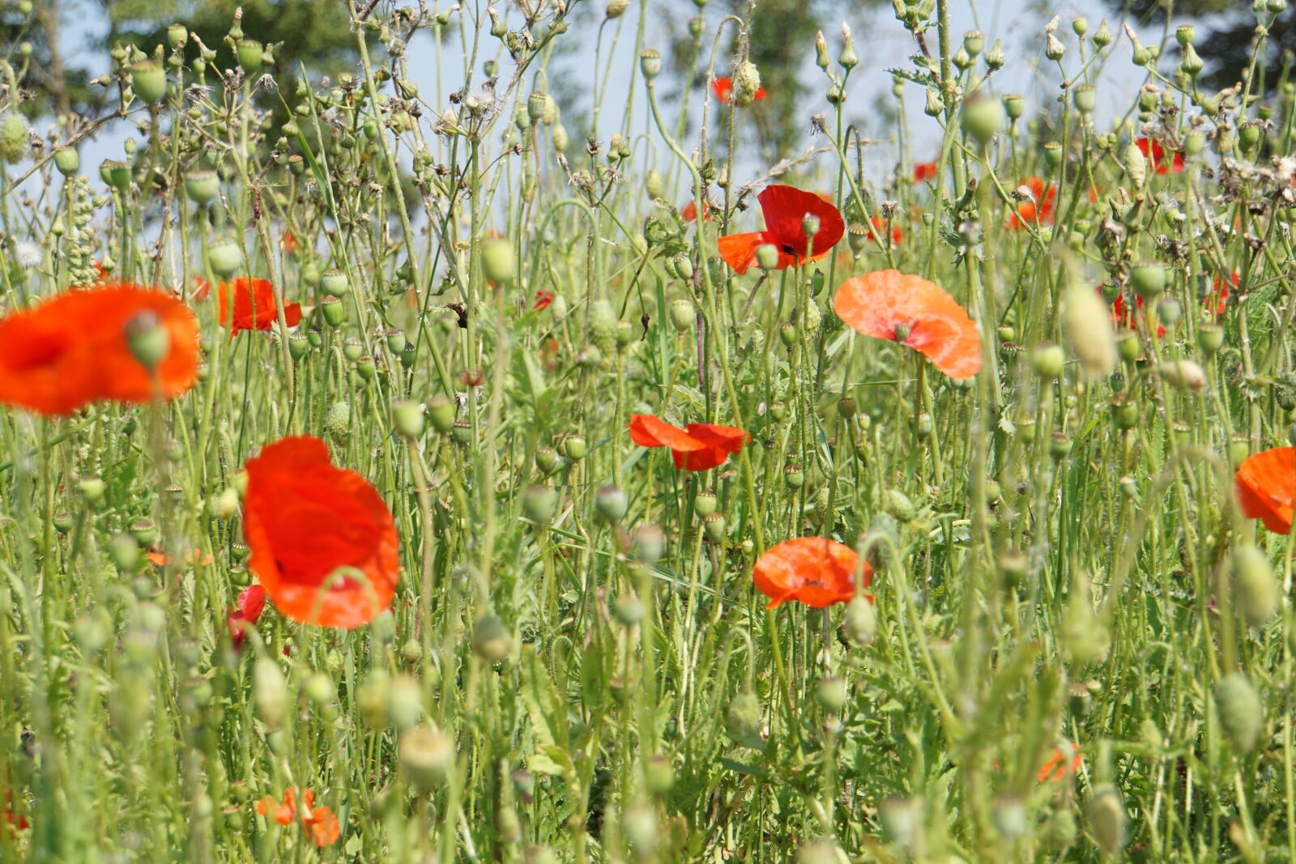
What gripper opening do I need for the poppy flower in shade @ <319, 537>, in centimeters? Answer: The poppy flower in shade @ <319, 537>: about 6.1 cm.
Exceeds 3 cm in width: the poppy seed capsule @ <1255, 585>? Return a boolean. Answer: False
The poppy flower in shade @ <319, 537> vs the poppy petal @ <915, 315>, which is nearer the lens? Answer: The poppy flower in shade.
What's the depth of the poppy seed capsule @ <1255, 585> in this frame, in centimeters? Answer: Its depth is about 52.3 cm.
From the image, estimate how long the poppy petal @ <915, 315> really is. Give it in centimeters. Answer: I'd guess 5.7 cm.
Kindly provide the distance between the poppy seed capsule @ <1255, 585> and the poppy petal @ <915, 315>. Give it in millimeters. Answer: I'd say 223 mm.
